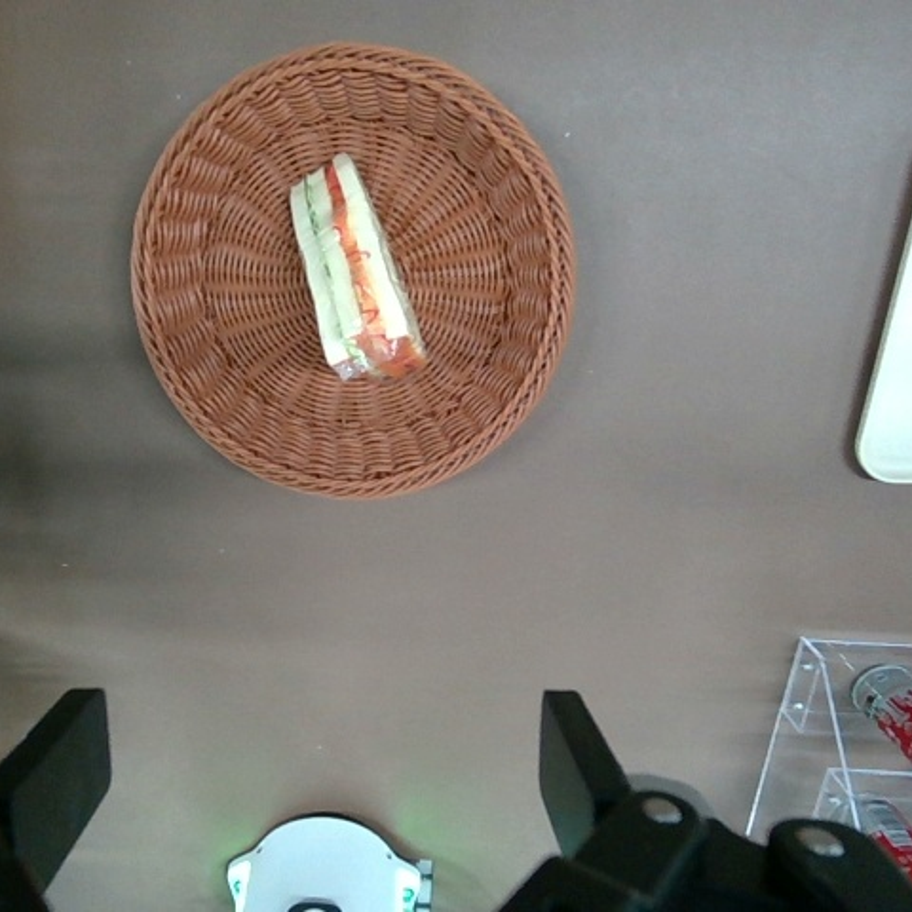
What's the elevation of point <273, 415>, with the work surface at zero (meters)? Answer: 0.017
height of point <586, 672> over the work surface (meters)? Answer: 0.000
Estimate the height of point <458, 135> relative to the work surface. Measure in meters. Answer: 0.028
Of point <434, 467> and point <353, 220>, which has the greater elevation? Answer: point <353, 220>
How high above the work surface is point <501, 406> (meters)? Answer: 0.044
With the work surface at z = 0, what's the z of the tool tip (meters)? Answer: 0.413
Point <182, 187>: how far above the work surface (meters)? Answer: 0.033
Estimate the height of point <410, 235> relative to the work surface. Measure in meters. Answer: 0.015
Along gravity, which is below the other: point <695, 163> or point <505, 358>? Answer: point <695, 163>
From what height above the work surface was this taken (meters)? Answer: 0.551
